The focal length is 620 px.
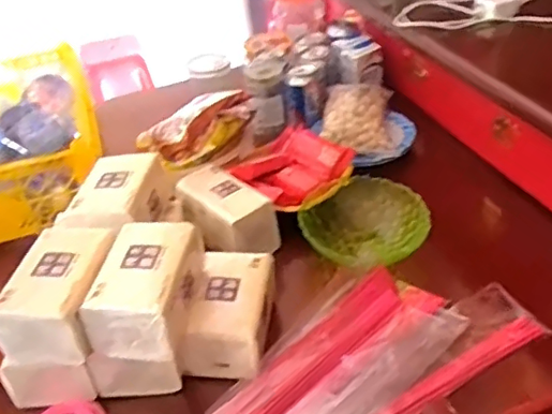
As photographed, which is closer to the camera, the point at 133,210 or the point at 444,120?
the point at 133,210

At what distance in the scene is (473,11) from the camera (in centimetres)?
93.2

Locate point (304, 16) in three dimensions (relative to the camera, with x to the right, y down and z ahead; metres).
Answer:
(0.062, -0.412, 1.332)

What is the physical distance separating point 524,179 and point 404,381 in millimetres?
490

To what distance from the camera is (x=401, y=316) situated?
697mm

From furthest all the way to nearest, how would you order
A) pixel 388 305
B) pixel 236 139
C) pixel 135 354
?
pixel 236 139
pixel 388 305
pixel 135 354

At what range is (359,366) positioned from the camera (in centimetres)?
64.7

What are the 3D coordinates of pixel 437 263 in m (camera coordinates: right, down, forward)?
(0.267, 0.093, 1.018)

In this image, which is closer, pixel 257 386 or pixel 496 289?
pixel 257 386

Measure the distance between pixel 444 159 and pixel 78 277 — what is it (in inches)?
25.86

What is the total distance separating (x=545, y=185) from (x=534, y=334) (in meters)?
0.377

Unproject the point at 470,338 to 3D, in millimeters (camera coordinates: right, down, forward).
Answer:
(210, 142, 668)

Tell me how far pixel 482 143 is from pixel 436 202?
0.128m

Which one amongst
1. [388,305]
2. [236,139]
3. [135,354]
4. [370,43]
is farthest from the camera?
[370,43]

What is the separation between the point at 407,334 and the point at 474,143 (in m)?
0.425

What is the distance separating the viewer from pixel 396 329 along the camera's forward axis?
0.682 metres

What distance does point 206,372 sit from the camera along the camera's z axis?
66.2cm

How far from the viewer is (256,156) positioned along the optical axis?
37.08 inches

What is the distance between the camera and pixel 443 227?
1.025m

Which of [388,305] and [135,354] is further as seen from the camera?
[388,305]

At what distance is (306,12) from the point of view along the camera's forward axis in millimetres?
1335

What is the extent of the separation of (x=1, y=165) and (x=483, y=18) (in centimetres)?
74.6

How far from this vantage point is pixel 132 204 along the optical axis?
0.764 metres
